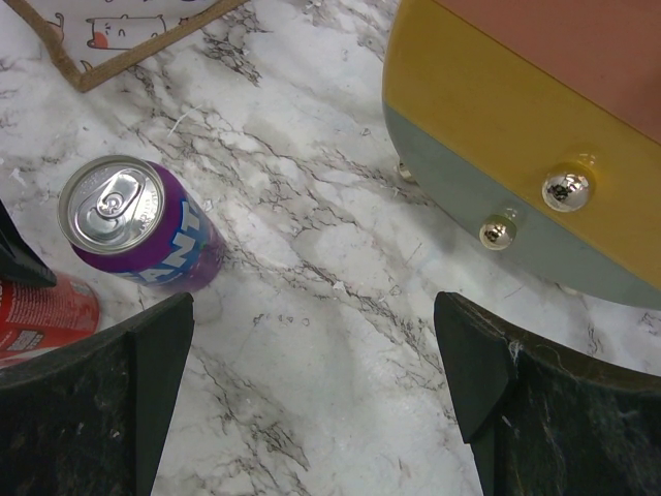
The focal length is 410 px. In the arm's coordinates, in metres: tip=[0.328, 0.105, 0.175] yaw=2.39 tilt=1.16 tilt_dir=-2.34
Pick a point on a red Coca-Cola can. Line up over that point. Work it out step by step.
Red Coca-Cola can: at (42, 319)
Where the gripper would land: (313, 333)
Gap right in the picture ≈ -0.154 m
Gap up in the picture ≈ 0.002 m
Picture right, in the arm's axes = (cos(yaw), sin(yaw)) = (cos(2.39), sin(2.39)) = (-0.731, 0.683)
Picture up, in the arm's axes = (-sin(yaw), cos(yaw)) = (-0.683, -0.731)
Move = gap right × picture right + gap up × picture up = -0.154 × (-0.731, 0.683) + 0.002 × (-0.683, -0.731) = (0.111, -0.107) m
Target = tip + move = (0.328, 0.105) + (0.111, -0.107) = (0.439, -0.002) m
Length of the move = √(0.111² + (-0.107)²) = 0.154 m
Lined up before moving (within 0.02 m)? 0.154 ≥ 0.02, so no
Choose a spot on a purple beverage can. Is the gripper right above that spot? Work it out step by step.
Purple beverage can: at (129, 217)
Where the gripper would land: (313, 333)
Gap right in the picture ≈ -0.092 m
Gap up in the picture ≈ 0.049 m
Picture right, in the arm's axes = (cos(yaw), sin(yaw)) = (cos(2.39), sin(2.39)) = (-0.731, 0.683)
Picture up, in the arm's axes = (-sin(yaw), cos(yaw)) = (-0.683, -0.731)
Move = gap right × picture right + gap up × picture up = -0.092 × (-0.731, 0.683) + 0.049 × (-0.683, -0.731) = (0.034, -0.099) m
Target = tip + move = (0.328, 0.105) + (0.034, -0.099) = (0.362, 0.006) m
Length of the move = √(0.034² + (-0.099)²) = 0.105 m
Lined up (within 0.02 m)? 0.105 ≥ 0.02, so no
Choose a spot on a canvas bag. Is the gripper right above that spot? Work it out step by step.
Canvas bag: at (95, 38)
Where the gripper would land: (313, 333)
Gap right in the picture ≈ -0.180 m
Gap up in the picture ≈ 0.237 m
Picture right, in the arm's axes = (cos(yaw), sin(yaw)) = (cos(2.39), sin(2.39)) = (-0.731, 0.683)
Picture up, in the arm's axes = (-sin(yaw), cos(yaw)) = (-0.683, -0.731)
Move = gap right × picture right + gap up × picture up = -0.180 × (-0.731, 0.683) + 0.237 × (-0.683, -0.731) = (-0.030, -0.296) m
Target = tip + move = (0.328, 0.105) + (-0.030, -0.296) = (0.298, -0.191) m
Length of the move = √((-0.030)² + (-0.296)²) = 0.298 m
Lined up (within 0.02 m)? 0.298 ≥ 0.02, so no
